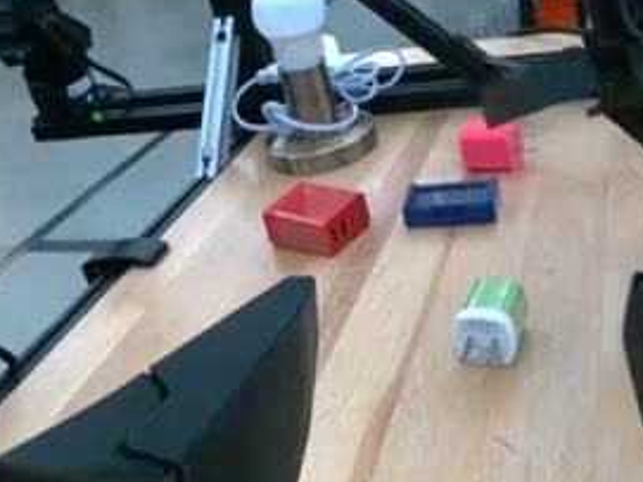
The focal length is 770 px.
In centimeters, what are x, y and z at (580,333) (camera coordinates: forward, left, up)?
(38.2, -13.1, -4.6)

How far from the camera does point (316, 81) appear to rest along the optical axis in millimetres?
619

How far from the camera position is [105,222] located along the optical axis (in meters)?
2.650

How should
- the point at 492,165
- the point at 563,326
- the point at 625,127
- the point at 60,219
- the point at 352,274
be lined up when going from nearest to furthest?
the point at 625,127 < the point at 563,326 < the point at 352,274 < the point at 492,165 < the point at 60,219

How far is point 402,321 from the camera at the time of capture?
1.406 feet

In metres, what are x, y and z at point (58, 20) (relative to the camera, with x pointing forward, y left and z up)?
(0.790, 0.264, 0.224)

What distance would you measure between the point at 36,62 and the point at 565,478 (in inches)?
27.16

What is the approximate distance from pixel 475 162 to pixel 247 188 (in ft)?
0.611

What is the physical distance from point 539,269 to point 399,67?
0.988ft

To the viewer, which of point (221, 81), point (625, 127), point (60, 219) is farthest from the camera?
point (60, 219)

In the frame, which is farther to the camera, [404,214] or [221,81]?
[221,81]

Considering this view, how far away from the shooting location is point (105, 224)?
2.625 metres

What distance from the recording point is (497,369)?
37.6cm

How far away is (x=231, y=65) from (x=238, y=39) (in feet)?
0.089

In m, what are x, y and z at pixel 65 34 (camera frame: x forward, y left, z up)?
(0.800, 0.260, 0.212)

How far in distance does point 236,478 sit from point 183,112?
73.5cm

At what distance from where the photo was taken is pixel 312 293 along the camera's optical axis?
0.102m

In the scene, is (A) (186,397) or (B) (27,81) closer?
(A) (186,397)

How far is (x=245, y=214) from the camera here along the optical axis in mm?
587

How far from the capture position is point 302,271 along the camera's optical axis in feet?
1.632

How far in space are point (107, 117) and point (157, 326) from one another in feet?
1.342

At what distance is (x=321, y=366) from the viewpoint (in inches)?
16.24

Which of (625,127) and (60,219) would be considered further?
(60,219)
